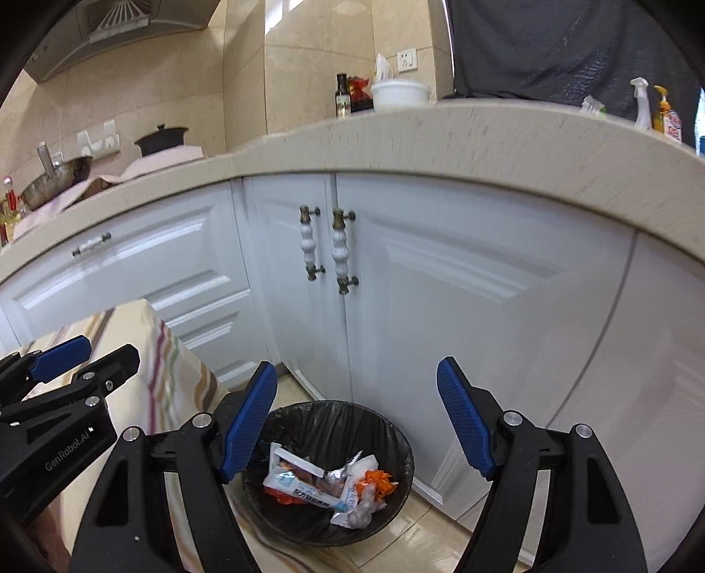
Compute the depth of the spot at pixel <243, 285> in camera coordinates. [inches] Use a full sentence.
The spot at pixel <243, 285> lies at roughly 28.7 in from the camera.
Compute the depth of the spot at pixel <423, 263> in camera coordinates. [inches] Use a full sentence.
The spot at pixel <423, 263> lies at roughly 11.0 in from the camera.
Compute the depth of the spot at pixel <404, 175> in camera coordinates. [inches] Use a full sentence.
The spot at pixel <404, 175> lies at roughly 9.9 in from the camera.
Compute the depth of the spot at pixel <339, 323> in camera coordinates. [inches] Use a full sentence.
The spot at pixel <339, 323> lies at roughly 18.2 in from the camera.
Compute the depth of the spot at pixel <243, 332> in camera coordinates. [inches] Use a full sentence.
The spot at pixel <243, 332> lies at roughly 30.8 in from the camera.
